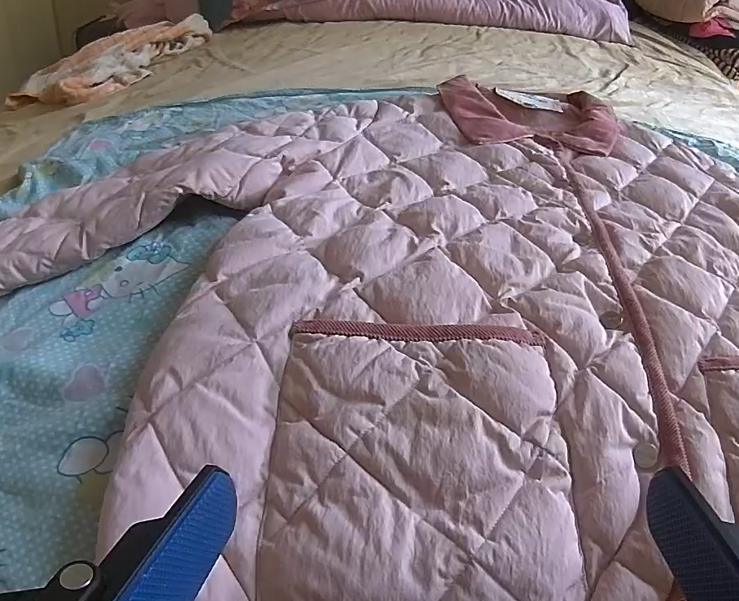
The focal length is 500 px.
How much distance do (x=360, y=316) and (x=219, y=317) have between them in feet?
0.288

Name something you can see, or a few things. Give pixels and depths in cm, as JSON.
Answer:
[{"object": "pink quilted jacket", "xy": [439, 322], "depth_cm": 29.0}]

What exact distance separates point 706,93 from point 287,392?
3.643 ft

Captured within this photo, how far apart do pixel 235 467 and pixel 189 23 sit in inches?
48.71

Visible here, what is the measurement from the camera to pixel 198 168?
411mm

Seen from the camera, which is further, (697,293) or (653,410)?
(697,293)

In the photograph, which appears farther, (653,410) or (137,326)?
(137,326)

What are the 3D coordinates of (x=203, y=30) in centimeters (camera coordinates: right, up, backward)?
(-45.5, 70.6, -113.1)

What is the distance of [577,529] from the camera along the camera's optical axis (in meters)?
0.203

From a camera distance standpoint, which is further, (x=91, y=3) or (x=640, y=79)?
(x=91, y=3)

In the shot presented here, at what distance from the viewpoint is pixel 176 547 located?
0.270ft

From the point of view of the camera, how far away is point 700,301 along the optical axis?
11.73 inches

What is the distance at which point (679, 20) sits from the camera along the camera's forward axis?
1.362 m

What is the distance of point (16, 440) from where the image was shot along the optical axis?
0.264 m

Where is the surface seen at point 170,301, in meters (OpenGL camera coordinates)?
(-0.152, 0.001, -0.360)

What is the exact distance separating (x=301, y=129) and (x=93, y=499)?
1.349 ft

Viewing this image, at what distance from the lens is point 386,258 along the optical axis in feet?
1.111

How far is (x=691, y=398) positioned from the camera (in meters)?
0.246
